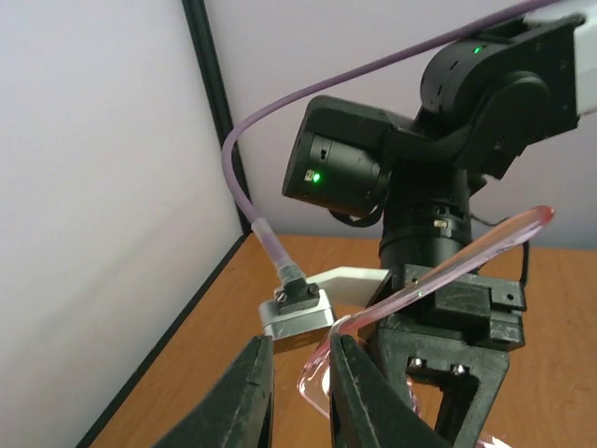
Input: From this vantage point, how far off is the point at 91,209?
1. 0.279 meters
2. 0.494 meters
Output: 2. 0.494 meters
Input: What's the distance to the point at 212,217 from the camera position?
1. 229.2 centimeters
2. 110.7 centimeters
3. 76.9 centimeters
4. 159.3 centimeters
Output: 3. 76.9 centimeters
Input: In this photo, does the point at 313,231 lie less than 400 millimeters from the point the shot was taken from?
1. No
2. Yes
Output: 1. No
